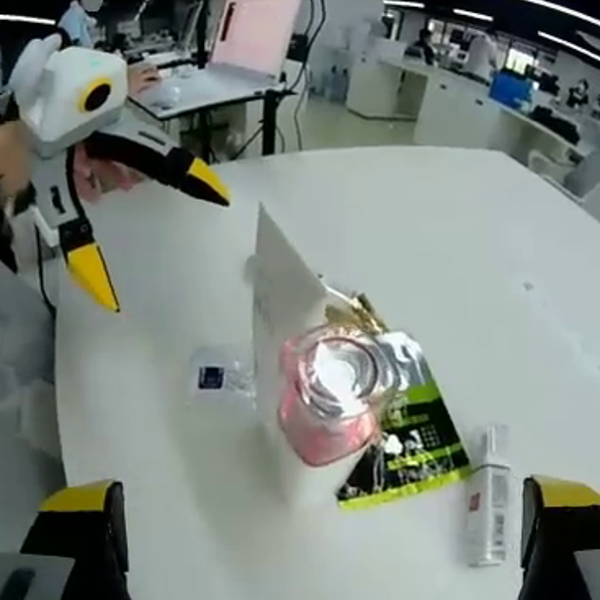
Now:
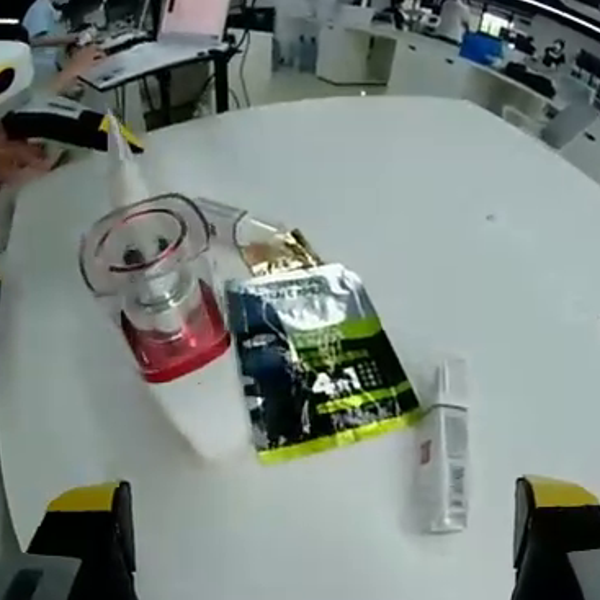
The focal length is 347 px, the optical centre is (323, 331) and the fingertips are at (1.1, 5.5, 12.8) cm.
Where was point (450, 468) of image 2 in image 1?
[494, 515]
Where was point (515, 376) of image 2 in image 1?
[546, 437]
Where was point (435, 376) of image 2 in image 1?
[484, 440]
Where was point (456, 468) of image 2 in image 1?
[499, 515]
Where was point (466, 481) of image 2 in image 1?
[506, 525]
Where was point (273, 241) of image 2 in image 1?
[343, 306]
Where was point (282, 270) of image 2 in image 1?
[352, 335]
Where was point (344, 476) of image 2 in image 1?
[407, 521]
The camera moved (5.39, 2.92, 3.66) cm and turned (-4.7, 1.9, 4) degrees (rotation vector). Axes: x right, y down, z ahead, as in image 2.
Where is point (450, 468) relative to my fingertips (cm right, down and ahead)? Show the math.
Match in image 1: (494, 515)
Lens distortion: too large to triangulate
Estimated depth ≈ 19.0 cm
Right of the camera ≈ 7.8 cm
Down from the camera ≈ 8.4 cm
Offset = (right, down, depth) − fingertips = (7.8, 8.4, 19.0) − (1.1, 5.5, 12.8) = (6.7, 2.9, 6.2) cm
Is that point where the fingertips would close? no
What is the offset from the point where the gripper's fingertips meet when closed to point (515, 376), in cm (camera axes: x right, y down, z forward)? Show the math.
Match in image 1: (546, 437)
Lens distortion: too large to triangulate
Estimated depth ≈ 26.9 cm
Right of the camera ≈ 16.9 cm
Down from the camera ≈ 4.0 cm
Offset = (right, down, depth) − fingertips = (16.9, 4.0, 26.9) − (1.1, 5.5, 12.8) = (15.8, -1.5, 14.1) cm
Is that point where the fingertips would close? no
